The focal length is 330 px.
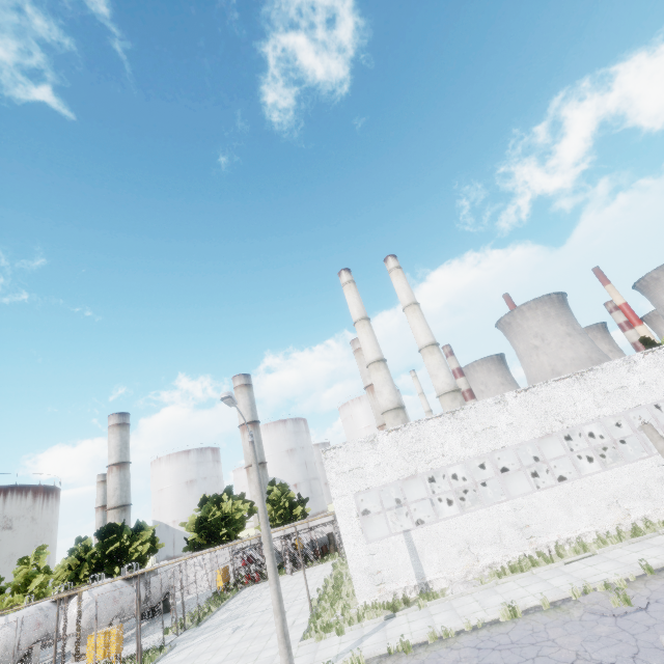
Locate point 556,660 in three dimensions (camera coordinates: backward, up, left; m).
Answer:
(-9.03, -8.93, -6.11)

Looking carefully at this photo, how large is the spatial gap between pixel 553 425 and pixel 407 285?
1150 inches

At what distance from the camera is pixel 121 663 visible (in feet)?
60.6

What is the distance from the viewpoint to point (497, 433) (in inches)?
750

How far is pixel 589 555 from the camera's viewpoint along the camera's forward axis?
49.0 feet

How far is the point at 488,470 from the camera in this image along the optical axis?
113 feet

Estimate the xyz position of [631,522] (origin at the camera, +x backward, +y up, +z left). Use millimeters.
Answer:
(-16688, -9569, -15045)

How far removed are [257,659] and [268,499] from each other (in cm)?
2772

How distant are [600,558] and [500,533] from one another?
404 cm

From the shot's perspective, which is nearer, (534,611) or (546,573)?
(534,611)

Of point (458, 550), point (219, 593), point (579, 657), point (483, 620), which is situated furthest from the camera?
point (219, 593)

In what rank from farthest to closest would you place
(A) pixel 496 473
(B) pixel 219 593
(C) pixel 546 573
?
(B) pixel 219 593 > (A) pixel 496 473 > (C) pixel 546 573

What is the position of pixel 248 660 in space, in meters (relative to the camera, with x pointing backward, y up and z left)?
(-15.00, -14.84, 3.77)

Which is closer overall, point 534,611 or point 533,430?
point 534,611

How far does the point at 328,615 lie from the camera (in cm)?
1702

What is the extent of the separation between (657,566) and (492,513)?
254 inches

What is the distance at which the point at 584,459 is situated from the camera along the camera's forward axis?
26.8m

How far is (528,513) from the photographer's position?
17344 mm

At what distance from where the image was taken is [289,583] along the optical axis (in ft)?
89.6

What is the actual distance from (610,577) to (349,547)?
11.1 meters

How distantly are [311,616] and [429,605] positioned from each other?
612 cm

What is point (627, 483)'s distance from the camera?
17359mm

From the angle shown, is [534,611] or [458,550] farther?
[458,550]
